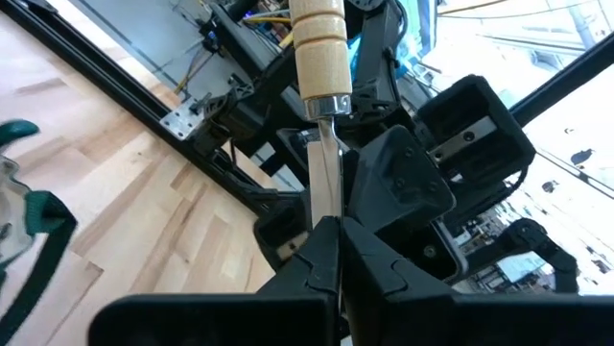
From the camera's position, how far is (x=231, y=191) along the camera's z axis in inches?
24.22

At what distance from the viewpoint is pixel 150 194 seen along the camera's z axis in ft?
1.476

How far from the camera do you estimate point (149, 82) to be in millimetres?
638

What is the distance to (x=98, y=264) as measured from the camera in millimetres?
326

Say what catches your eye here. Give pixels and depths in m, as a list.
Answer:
- handle [317, 43]: 0.103 m

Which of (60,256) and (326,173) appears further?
(60,256)

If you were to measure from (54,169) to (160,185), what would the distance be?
13.8 centimetres

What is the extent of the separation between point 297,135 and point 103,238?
687mm

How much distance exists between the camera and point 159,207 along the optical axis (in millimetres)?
446

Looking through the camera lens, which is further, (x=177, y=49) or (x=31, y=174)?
(x=177, y=49)

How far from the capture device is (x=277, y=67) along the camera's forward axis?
509 mm

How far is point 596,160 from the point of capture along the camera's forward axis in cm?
387.9

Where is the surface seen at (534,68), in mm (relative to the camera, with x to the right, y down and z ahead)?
(2972, -1412, 4055)

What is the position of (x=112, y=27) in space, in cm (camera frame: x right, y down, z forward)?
(-157.9, -118.9, 246.3)

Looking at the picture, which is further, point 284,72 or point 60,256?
point 284,72

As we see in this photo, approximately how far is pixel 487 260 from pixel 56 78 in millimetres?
861

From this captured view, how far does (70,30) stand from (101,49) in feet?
0.161

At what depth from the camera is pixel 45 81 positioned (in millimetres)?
436
